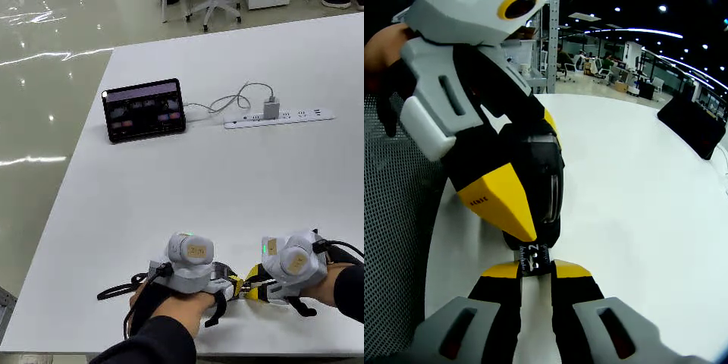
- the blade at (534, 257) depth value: 0.11 meters
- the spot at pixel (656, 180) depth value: 0.20 meters
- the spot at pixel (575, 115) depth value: 0.33 meters
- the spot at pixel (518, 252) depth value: 0.13 meters
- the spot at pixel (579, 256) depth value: 0.13 meters
